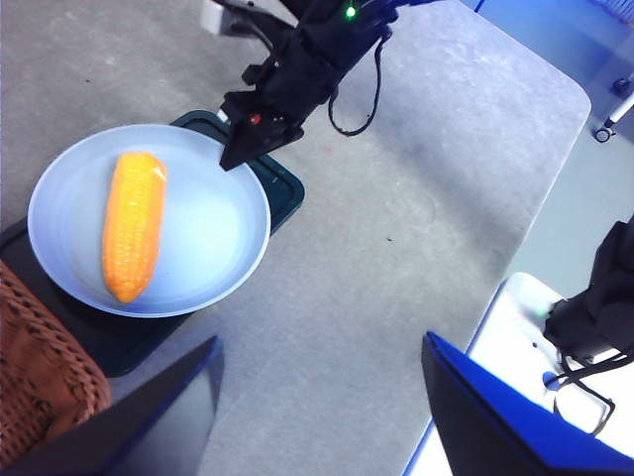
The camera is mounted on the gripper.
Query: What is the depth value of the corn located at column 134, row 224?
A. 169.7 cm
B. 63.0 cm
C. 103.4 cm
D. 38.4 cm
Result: D. 38.4 cm
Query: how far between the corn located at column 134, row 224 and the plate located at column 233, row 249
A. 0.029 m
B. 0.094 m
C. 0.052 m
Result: B. 0.094 m
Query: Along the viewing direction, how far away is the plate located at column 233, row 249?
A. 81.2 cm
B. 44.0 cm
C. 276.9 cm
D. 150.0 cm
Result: B. 44.0 cm
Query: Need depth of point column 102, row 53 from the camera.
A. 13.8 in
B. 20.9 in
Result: B. 20.9 in
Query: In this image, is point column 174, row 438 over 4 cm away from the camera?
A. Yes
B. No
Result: A. Yes
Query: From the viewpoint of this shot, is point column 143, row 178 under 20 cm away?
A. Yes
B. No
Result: B. No
